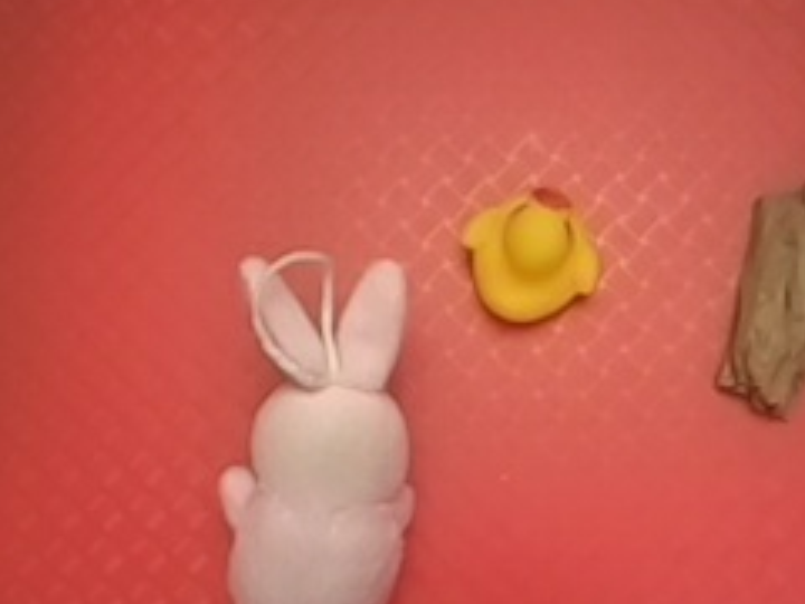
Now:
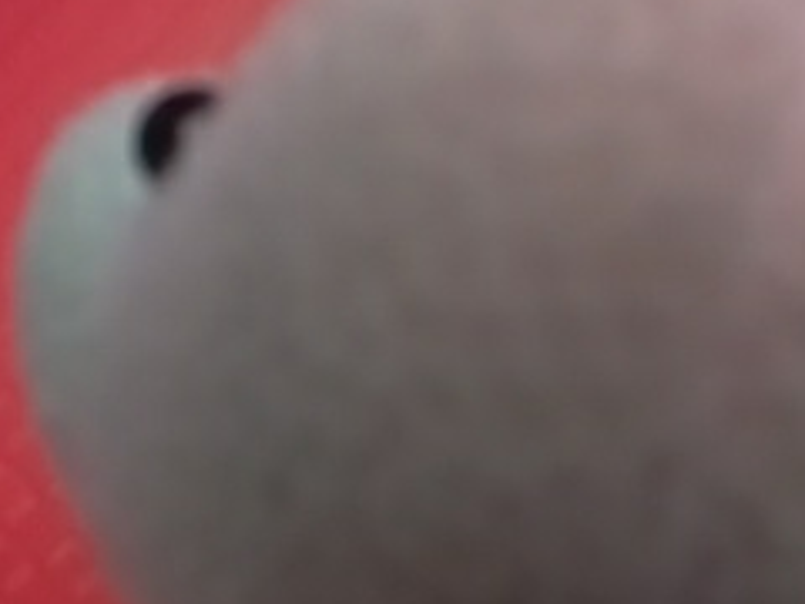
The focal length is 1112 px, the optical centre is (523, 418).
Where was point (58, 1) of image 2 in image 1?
[166, 93]
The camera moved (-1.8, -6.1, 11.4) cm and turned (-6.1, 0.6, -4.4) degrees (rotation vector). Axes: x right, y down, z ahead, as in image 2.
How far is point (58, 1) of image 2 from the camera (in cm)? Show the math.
Match in image 1: (166, 93)
Lens distortion: too large to triangulate
Depth ≈ 17.7 cm
